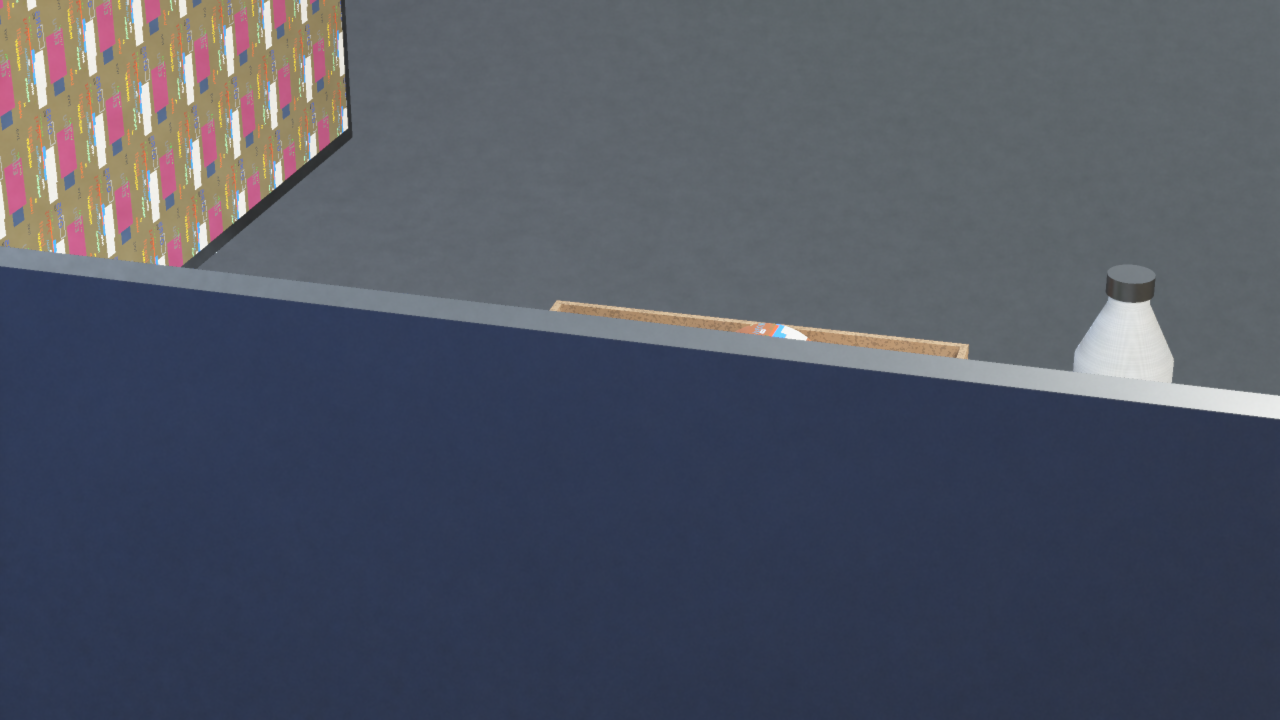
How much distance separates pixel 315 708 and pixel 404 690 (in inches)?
1.87

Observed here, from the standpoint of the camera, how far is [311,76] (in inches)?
74.14

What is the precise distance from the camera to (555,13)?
18.673 ft

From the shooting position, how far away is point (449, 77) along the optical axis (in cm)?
529.7

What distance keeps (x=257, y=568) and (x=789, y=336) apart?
0.660 m

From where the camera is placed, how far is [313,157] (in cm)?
190.7

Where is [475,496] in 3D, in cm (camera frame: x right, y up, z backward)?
(-7.0, -5.8, -106.6)

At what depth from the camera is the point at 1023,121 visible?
5045mm

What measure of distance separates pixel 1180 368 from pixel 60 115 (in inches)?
109.04

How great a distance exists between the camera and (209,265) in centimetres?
440.0

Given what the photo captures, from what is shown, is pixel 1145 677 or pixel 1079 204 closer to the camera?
pixel 1145 677

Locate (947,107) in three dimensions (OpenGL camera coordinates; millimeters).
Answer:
(630, 518, -5120)

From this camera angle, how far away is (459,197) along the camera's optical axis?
4.685m

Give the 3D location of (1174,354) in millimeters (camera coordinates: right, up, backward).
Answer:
(869, 9, -4061)

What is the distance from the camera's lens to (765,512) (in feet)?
3.379

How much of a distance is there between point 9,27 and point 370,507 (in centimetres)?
52.6

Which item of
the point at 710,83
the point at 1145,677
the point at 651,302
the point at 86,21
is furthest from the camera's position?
the point at 710,83

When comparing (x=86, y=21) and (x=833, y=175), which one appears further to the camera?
(x=833, y=175)

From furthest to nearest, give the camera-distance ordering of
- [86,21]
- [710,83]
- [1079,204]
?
[710,83]
[1079,204]
[86,21]

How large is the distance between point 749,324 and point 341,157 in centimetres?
319.0

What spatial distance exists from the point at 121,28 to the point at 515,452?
0.660 metres

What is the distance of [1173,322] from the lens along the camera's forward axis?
4172 millimetres

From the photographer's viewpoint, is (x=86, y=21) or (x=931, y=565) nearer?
(x=931, y=565)
